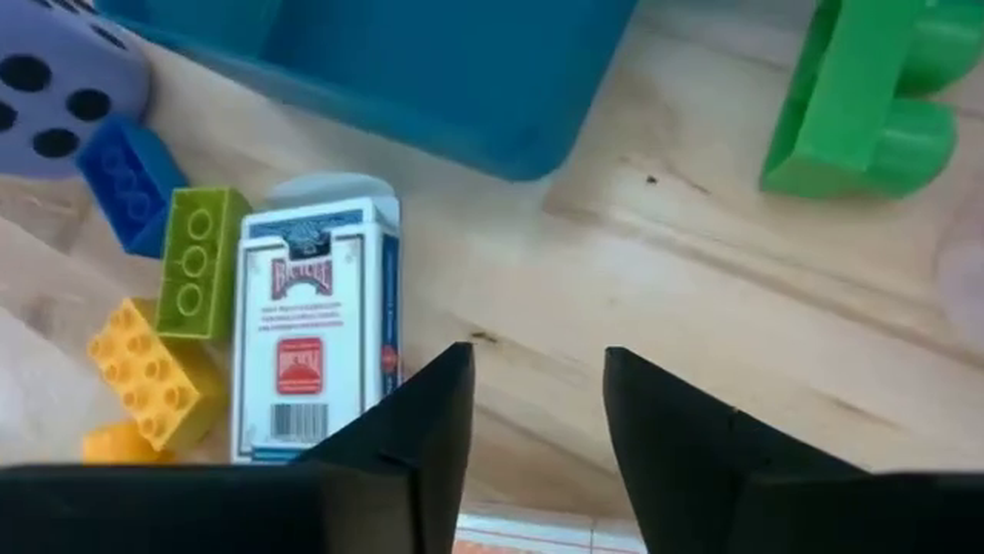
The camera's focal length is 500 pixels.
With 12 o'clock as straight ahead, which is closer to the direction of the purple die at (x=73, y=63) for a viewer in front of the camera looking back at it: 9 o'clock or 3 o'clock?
3 o'clock

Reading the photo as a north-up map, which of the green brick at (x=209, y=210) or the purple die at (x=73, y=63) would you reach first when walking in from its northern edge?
the purple die

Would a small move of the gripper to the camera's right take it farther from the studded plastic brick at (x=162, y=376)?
yes

